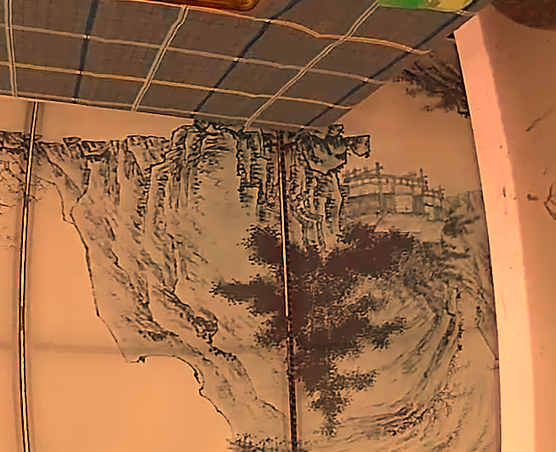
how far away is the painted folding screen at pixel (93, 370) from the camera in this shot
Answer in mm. 890
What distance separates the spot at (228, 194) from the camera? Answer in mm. 1010
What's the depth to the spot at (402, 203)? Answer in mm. 1110
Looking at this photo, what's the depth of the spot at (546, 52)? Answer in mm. 1055
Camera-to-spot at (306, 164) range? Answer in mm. 1065
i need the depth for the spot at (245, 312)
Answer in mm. 979
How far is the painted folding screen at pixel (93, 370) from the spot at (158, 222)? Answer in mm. 305
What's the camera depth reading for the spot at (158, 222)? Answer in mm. 964
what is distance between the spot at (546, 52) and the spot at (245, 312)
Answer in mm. 883
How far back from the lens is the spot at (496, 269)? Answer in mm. 1148
